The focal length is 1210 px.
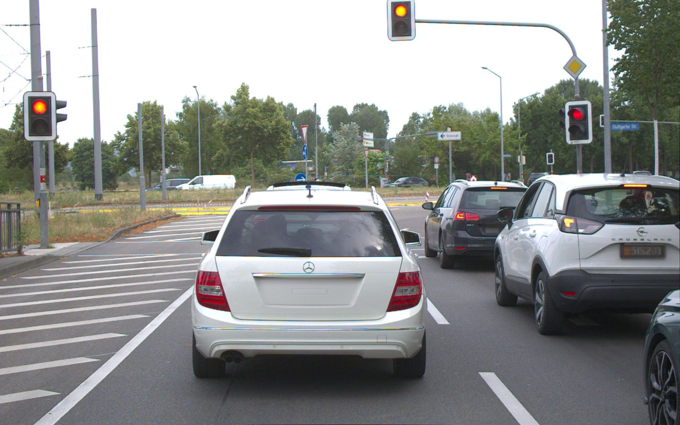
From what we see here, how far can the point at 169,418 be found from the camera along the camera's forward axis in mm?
7852

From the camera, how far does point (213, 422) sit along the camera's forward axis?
793cm

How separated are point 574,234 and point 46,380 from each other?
16.6 feet

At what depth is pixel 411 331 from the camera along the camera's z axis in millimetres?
8348

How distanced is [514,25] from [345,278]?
20.7 m

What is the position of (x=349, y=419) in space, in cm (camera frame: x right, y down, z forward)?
(8, 135, 780)

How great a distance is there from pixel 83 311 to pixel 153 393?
5278 mm

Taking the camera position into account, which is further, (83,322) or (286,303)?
(83,322)

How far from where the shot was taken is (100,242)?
2655 centimetres

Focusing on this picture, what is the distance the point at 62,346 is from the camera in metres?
11.0

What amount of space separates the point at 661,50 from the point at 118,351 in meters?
13.2

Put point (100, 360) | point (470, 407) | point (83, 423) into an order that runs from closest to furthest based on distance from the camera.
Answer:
1. point (83, 423)
2. point (470, 407)
3. point (100, 360)

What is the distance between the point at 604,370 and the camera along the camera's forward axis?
386 inches

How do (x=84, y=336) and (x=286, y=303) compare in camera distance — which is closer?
(x=286, y=303)

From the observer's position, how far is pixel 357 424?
25.3 ft

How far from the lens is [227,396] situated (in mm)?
8592

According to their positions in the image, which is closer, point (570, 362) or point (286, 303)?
point (286, 303)

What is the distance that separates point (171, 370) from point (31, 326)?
326 centimetres

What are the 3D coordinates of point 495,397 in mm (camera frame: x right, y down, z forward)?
(1114, 1331, 8592)

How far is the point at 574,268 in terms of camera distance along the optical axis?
11380 millimetres

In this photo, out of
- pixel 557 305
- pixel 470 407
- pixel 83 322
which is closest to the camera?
pixel 470 407

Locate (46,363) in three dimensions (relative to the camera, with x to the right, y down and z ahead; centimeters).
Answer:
(-242, 128, 1006)

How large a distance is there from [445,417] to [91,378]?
298 centimetres
